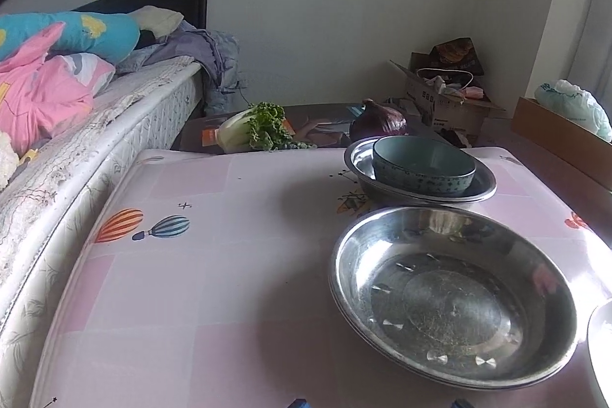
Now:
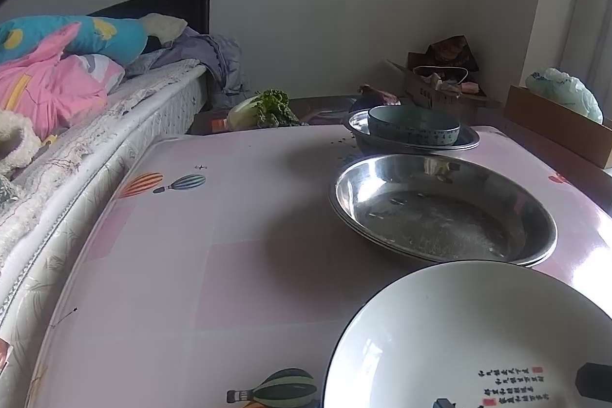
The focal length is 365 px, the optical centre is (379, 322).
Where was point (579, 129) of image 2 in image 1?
[589, 149]
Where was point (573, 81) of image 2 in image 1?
[584, 95]
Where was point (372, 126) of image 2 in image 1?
[378, 168]
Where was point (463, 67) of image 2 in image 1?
[468, 71]
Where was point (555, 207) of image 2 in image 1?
[572, 263]
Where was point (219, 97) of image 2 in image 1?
[214, 94]
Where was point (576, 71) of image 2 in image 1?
[587, 82]
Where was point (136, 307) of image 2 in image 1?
[118, 406]
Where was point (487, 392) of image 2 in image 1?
out of view
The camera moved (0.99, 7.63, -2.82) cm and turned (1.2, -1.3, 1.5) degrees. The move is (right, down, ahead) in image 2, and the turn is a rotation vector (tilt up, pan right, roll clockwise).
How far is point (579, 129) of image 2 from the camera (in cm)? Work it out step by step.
Same point in image 1: (589, 149)
Lens distortion: too large to triangulate
Depth by eye: about 82.5 cm
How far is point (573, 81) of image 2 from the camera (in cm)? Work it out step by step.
Same point in image 1: (584, 95)
Lens distortion: too large to triangulate
Depth by eye: about 85.5 cm
